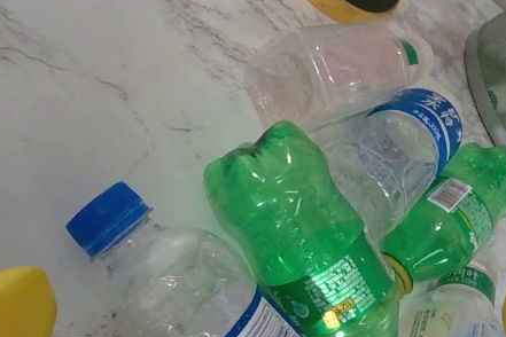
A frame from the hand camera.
Suppose the right side of the image were blacked out. Would the blue-capped bottle at x=388, y=161 be hidden?
Answer: Yes
Which direction, left or right, should a viewer glance to move from the green bottle at x=273, y=195 over to the blue-capped bottle at x=388, y=161 in this picture?
Answer: Right
